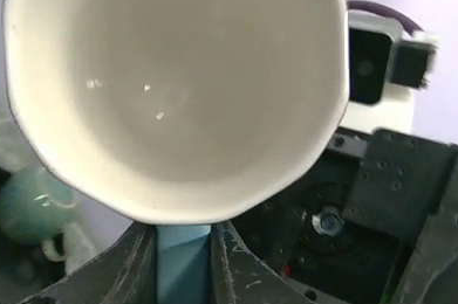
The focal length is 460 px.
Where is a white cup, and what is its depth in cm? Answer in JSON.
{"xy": [177, 13], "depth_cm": 12.2}
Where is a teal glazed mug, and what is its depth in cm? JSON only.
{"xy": [36, 206], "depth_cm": 61.7}
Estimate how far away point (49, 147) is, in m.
0.107
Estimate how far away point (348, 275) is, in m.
0.224
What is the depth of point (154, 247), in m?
0.112
